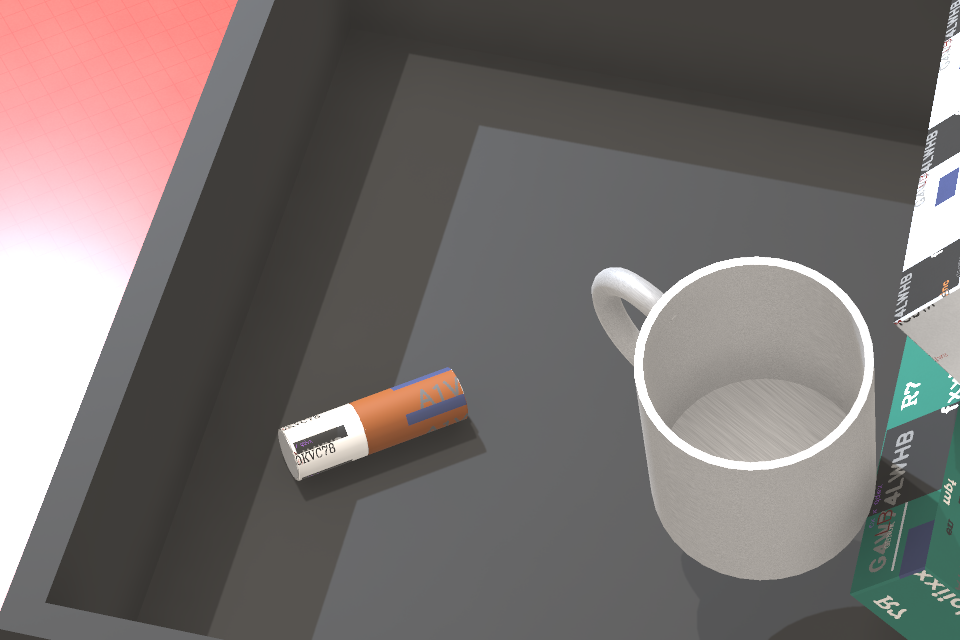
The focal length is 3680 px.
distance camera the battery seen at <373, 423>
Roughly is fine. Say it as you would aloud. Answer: one hundred thirty-nine centimetres
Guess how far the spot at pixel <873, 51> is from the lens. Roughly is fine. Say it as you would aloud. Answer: one hundred forty-seven centimetres
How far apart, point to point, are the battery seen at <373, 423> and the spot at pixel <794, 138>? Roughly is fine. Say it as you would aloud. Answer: twenty-three centimetres
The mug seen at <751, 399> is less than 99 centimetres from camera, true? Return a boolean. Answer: false
